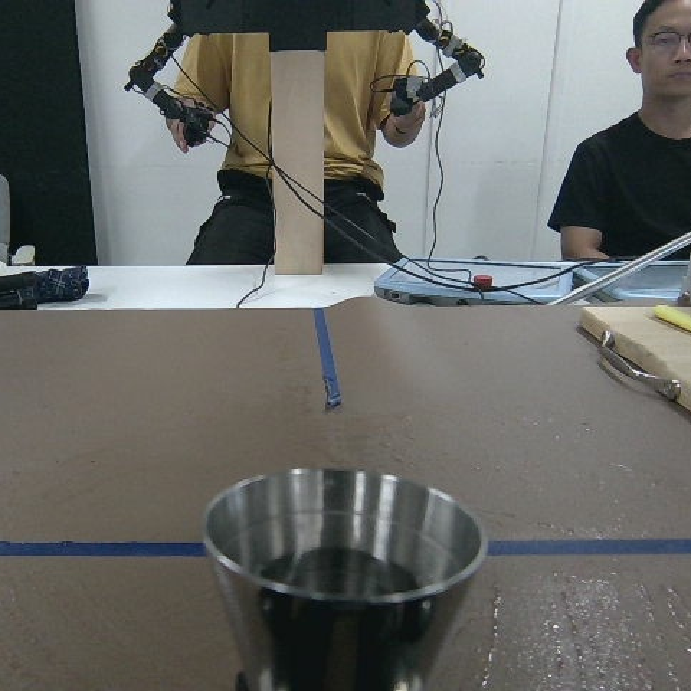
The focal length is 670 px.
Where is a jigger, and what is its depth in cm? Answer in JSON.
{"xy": [343, 567], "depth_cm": 21.4}
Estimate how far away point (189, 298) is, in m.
1.123
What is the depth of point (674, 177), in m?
1.589
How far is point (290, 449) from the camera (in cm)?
39.4
